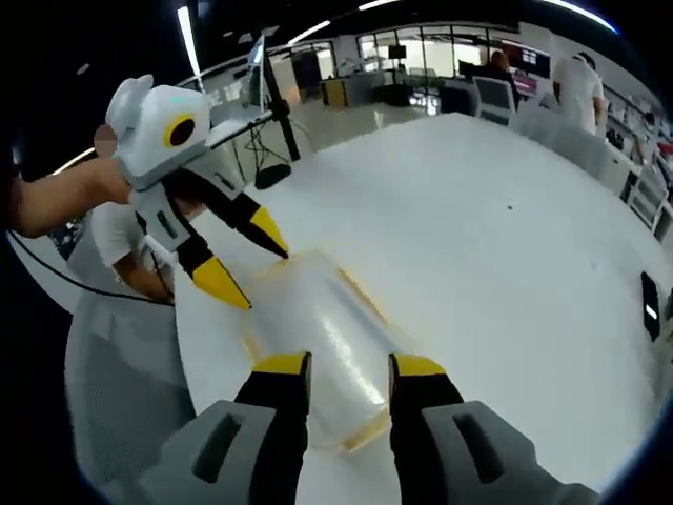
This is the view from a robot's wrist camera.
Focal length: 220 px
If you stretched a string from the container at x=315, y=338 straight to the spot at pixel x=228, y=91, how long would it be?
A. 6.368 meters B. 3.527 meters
A. 6.368 meters
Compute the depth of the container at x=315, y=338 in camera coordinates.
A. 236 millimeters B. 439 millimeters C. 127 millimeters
A. 236 millimeters
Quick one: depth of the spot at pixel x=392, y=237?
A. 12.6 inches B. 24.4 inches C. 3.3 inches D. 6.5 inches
A. 12.6 inches
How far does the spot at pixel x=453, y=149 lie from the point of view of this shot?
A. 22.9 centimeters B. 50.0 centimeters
B. 50.0 centimeters
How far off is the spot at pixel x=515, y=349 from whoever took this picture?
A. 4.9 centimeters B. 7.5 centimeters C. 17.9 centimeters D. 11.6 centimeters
C. 17.9 centimeters
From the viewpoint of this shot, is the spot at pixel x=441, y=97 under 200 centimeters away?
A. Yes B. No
B. No
